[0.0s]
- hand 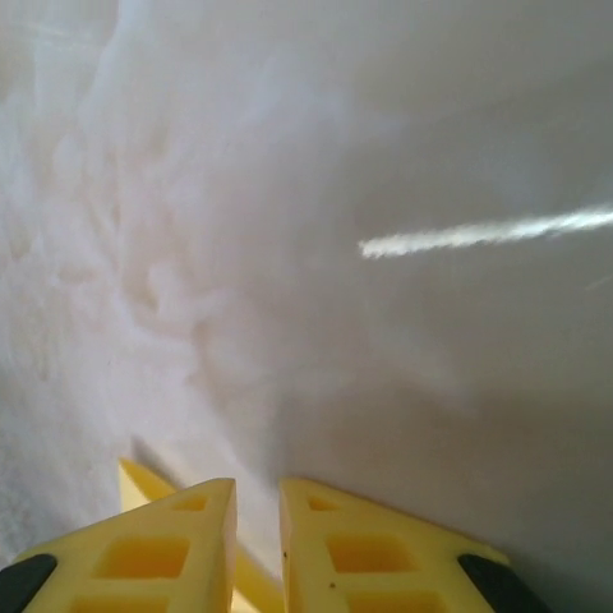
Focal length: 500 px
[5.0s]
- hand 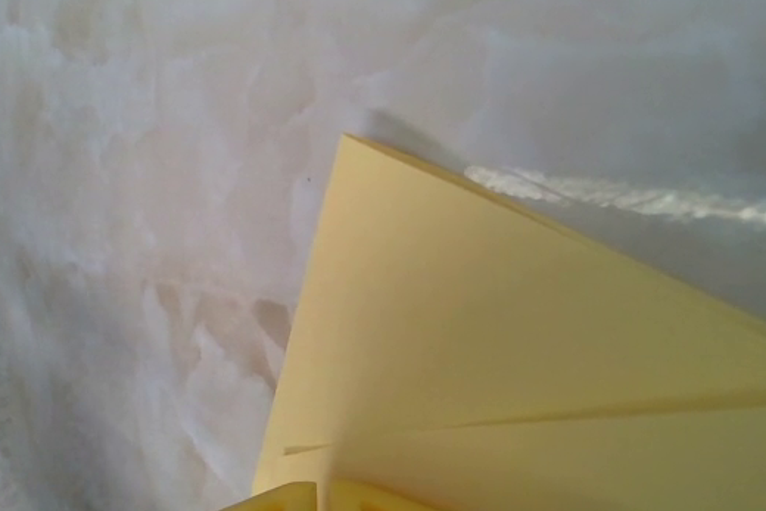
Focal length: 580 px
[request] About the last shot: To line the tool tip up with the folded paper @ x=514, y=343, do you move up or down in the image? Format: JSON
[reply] {"value": "up"}
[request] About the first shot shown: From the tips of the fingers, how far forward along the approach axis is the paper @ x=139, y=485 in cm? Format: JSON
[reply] {"value_cm": 3.0}
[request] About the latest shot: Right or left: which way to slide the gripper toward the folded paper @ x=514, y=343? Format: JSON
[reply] {"value": "right"}
